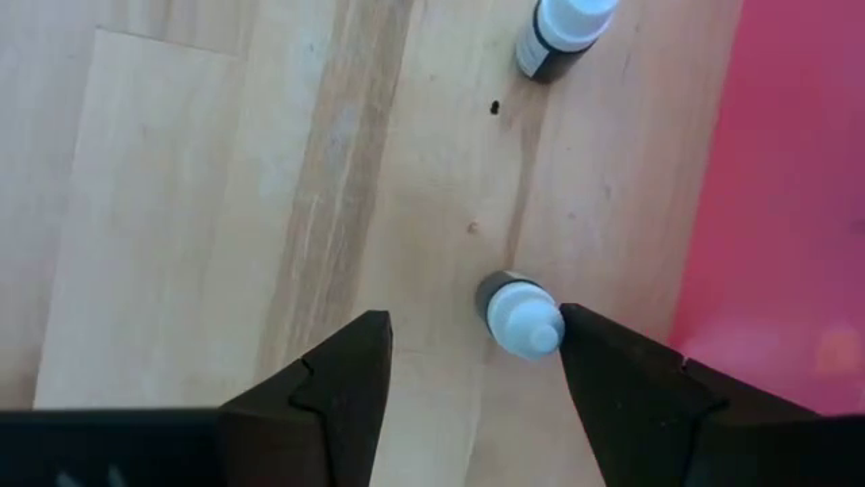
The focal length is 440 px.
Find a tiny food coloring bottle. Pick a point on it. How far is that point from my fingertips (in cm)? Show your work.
Where the fingertips would meet: pixel (477, 319), depth ≈ 10.9 cm
Tiny food coloring bottle: pixel (521, 318), depth ≈ 10.4 cm
Ahead = object depth - fingertip depth = 10.4 - 10.9 = -0.5 cm
Right of the fingertips ≈ 1.0 cm
Down from the fingertips ≈ -0.1 cm
Straight-line distance = √(ahead² + right² + down²) = √((-0.5)² + 1.0² + (-0.1)²) = 1.1 cm
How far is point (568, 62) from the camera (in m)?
0.120
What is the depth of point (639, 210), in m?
0.138
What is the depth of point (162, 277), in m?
0.134
